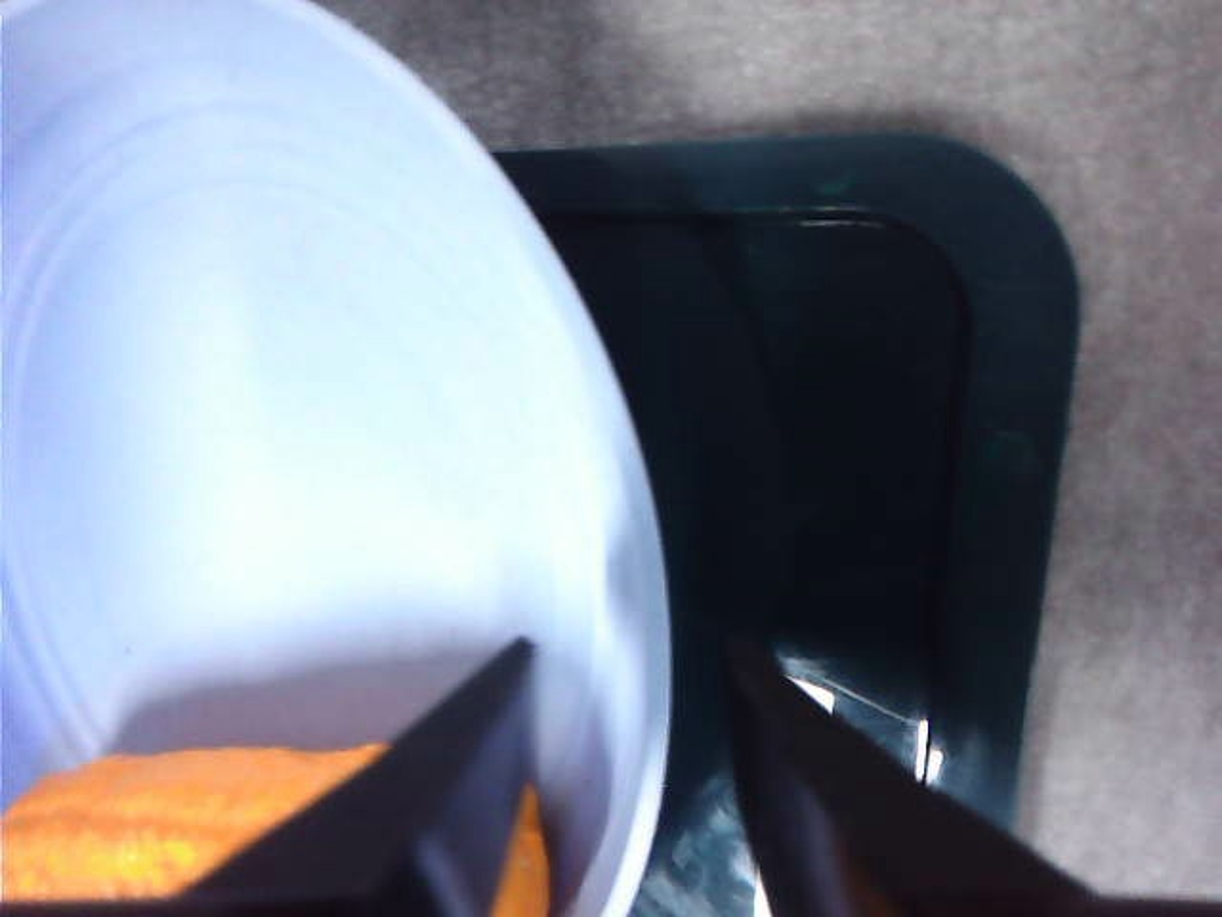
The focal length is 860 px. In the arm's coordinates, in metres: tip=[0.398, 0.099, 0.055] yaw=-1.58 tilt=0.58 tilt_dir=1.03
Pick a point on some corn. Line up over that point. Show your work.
Corn: at (193, 833)
Going straight down, the gripper lands at: (633, 662)
Error right in the picture ~ -0.062 m
Error up in the picture ~ -0.031 m
Picture right, in the arm's axes = (cos(yaw), sin(yaw)) = (cos(-1.58), sin(-1.58)) = (-0.009, -1.000)
Picture up, in the arm's axes = (-sin(yaw), cos(yaw)) = (1.000, -0.009)
Move = error right * picture right + error up * picture up = -0.062 * (-0.009, -1.000) + (-0.031) * (1.000, -0.009) = (-0.030, 0.062) m
Goal = tip + move = (0.398, 0.099) + (-0.030, 0.062) = (0.368, 0.161) m
Distance to move = sqrt((-0.030)**2 + 0.062**2) = 0.069 m
Lined up to begin with (within 0.02 m)? 0.069 >= 0.02, so no
